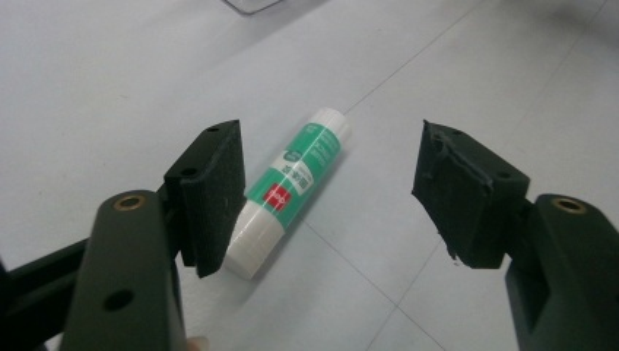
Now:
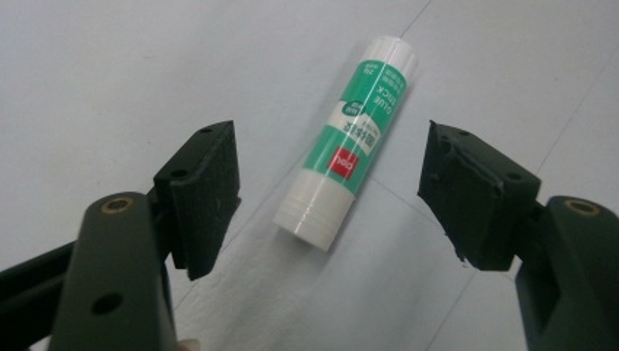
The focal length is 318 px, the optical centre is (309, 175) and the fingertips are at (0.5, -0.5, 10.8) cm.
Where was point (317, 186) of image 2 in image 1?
[253, 214]
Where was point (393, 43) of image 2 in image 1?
[331, 113]
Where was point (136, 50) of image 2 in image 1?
[115, 89]
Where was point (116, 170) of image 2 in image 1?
[63, 184]
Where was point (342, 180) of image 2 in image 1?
[274, 211]
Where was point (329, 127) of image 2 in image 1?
[271, 169]
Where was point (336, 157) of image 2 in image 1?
[273, 192]
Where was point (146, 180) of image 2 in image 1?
[92, 198]
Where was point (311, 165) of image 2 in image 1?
[252, 197]
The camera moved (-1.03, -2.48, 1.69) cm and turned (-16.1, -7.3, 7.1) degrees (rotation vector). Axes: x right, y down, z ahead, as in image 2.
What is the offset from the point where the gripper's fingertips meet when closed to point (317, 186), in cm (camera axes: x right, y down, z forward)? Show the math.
Match in image 1: (253, 214)
Lens distortion: small
With the camera's turn undone = (253, 214) rotated by (16.1, 7.3, -7.1) degrees = (294, 128)
Shift in y = 128 - 186 = -58 px
Pixels from centre = 128 - 175 = -47 px
Depth = (focal length * move down - pixels from centre * move ahead) / shift = (318 * (-2.48) - (-47) * 1.69) / (-58) = (-788.64 - (-79.43)) / (-58) = -709.21 / (-58) = 12.2 cm
Right of the camera = (x - centre x) * depth / focal length = (317 - 309) * 12.2 / 318 = 0.3 cm
Down from the camera = (y - centre y) * depth / focal length = (186 - 175) * 12.2 / 318 = 0.4 cm
From the fingertips = (right, down, depth) - fingertips = (0.3, 0.4, 12.2) - (0.5, -0.5, 10.8) = (-0.2, 0.9, 1.4) cm
If I closed now, would that point be between the fingertips? maybe
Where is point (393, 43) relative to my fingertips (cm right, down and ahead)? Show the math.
Match in image 1: (331, 113)
Lens distortion: small
With the camera's turn undone = (331, 113) rotated by (16.1, 7.3, -7.1) degrees = (362, 5)
Shift in y = 5 - 43 = -38 px
Pixels from centre = 5 - 175 = -170 px
Depth = (focal length * move down - pixels from centre * move ahead) / shift = (318 * (-2.48) - (-170) * 1.69) / (-38) = (-788.64 - (-287.3)) / (-38) = -501.34 / (-38) = 13.2 cm
Right of the camera = (x - centre x) * depth / focal length = (393 - 309) * 13.2 / 318 = 3.5 cm
Down from the camera = (y - centre y) * depth / focal length = (43 - 175) * 13.2 / 318 = -5.5 cm
From the fingertips = (right, down, depth) - fingertips = (3.5, -5.5, 13.2) - (0.5, -0.5, 10.8) = (3.0, -5.0, 2.4) cm
If I closed now, would that point be between the fingertips? no
